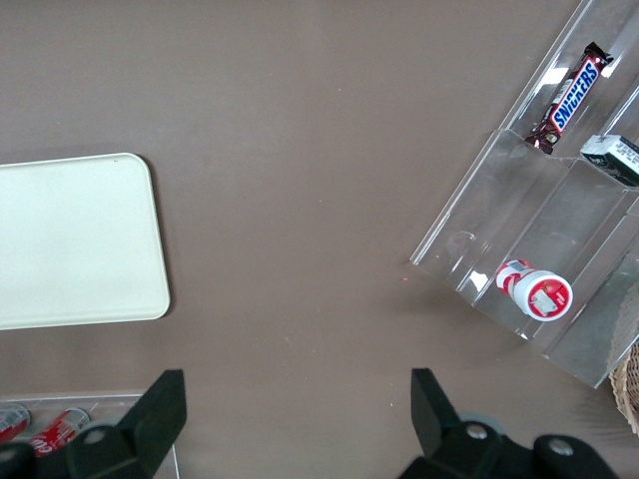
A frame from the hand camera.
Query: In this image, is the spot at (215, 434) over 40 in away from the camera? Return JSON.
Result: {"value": false}
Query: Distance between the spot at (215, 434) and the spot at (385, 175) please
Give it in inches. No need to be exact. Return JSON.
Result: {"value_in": 20}
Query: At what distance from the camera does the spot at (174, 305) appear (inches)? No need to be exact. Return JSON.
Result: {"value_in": 25}
